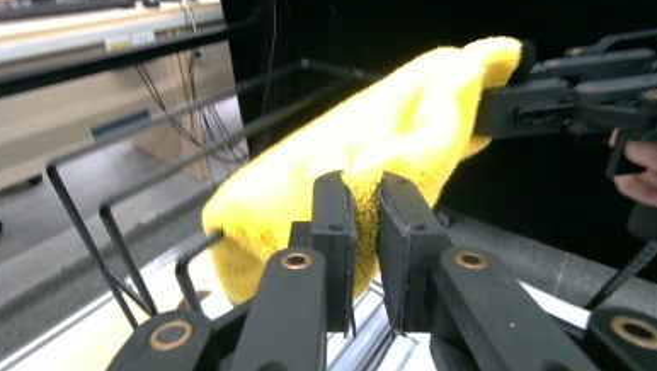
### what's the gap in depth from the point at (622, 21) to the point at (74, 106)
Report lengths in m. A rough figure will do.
0.34

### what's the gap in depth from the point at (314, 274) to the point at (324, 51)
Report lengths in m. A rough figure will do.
1.31

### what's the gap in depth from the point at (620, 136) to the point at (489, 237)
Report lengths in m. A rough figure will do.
1.18

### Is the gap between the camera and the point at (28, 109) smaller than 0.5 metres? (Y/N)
N

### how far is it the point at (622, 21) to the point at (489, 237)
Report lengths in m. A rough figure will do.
0.76

